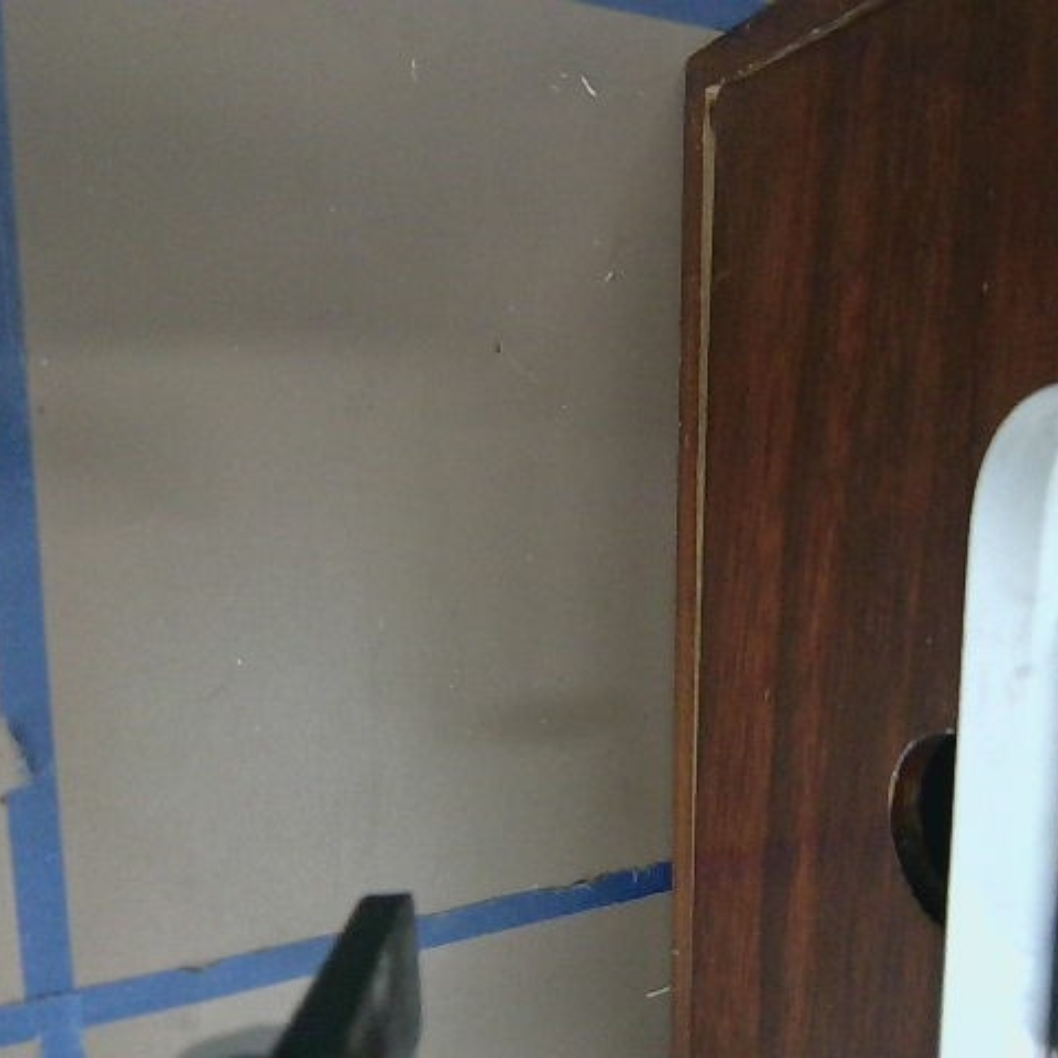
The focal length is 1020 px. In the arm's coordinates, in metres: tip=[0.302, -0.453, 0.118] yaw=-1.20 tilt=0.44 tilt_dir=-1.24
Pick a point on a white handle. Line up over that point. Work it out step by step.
White handle: at (1041, 662)
Spot straight below the gripper: (493, 705)
Offset right in the picture ≈ 0.022 m
Offset up in the picture ≈ 0.045 m
Picture right, in the arm's axes = (cos(yaw), sin(yaw)) = (cos(-1.20), sin(-1.20)) = (0.362, -0.932)
Picture up, in the arm's axes = (-sin(yaw), cos(yaw)) = (0.932, 0.362)
Move = offset right · picture right + offset up · picture up = 0.022 · (0.362, -0.932) + 0.045 · (0.932, 0.362) = (0.050, -0.004) m
New position = tip + move = (0.302, -0.453) + (0.050, -0.004) = (0.352, -0.457) m
Distance to move = √(0.050² + (-0.004)²) = 0.050 m
Lined up to begin with (within 0.02 m)? 0.050 ≥ 0.02, so no
